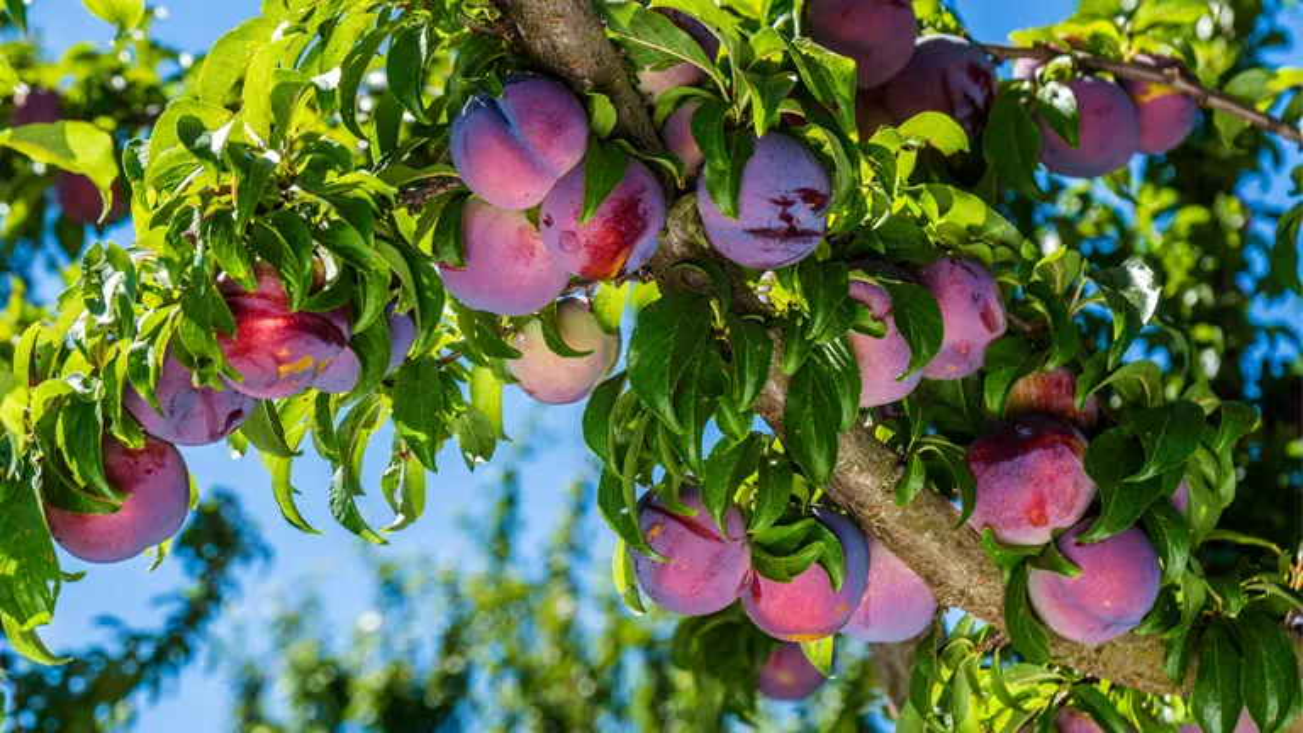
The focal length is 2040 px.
the fruit with bloom coating seen at (138, 509) grip opening (meters) ... 0.050
d(the fruit with bloom coating seen at (138, 509), the plum tree branch seen at (1161, 78)) (meters) ... 0.469
the fruit with bloom coating seen at (138, 509) z distance from camera (meters) ... 0.696
